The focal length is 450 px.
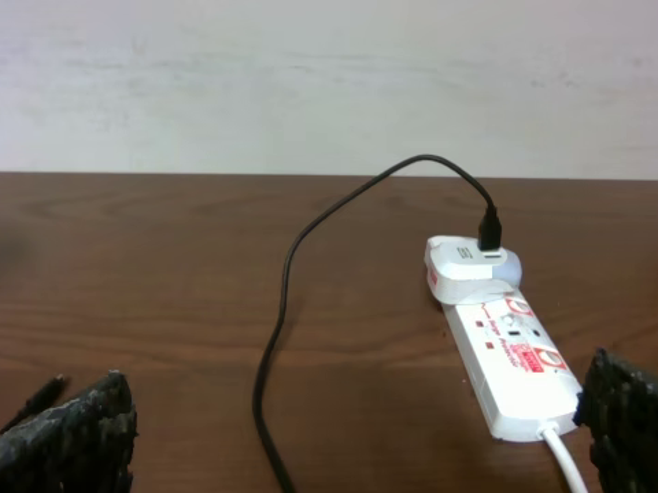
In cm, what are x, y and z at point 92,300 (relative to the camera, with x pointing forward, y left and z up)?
(38.4, 20.1, -4.6)

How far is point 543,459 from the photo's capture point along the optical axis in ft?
0.844

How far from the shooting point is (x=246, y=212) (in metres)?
0.522

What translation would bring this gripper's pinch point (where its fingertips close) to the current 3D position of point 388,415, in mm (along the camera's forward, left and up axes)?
(190, -35, -74)

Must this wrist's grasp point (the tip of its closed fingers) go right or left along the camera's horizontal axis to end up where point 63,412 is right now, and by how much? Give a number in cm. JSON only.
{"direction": "left", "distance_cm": 5.0}

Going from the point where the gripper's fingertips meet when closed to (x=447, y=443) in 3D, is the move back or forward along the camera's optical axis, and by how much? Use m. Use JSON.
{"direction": "forward", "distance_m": 0.173}

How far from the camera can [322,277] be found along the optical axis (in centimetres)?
41.5

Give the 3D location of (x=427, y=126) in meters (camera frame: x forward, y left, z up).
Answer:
(0.584, -0.131, 0.159)

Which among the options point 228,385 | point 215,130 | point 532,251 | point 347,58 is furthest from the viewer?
point 215,130

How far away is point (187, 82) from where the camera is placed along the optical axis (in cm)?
55.5

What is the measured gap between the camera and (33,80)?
0.553m

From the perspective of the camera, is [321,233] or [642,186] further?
[642,186]

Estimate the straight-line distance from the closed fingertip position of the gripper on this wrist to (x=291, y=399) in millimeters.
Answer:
215

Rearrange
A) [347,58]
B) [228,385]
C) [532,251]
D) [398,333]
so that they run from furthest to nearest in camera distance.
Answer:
[347,58], [532,251], [398,333], [228,385]

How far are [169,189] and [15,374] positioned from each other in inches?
12.11

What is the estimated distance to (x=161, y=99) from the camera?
1.854ft

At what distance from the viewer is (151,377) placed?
0.312m

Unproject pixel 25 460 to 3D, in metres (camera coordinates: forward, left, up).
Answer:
(0.068, 0.045, -0.032)

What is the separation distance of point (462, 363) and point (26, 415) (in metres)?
0.288

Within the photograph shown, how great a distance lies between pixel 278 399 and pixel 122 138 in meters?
0.451

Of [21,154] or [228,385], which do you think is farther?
[21,154]

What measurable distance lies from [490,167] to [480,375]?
1.315 ft

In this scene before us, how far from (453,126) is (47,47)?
0.507 meters

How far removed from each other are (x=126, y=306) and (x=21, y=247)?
17.0 cm

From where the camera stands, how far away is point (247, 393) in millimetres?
300

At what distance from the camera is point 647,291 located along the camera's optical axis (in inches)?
15.69

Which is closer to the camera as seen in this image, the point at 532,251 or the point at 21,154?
the point at 532,251
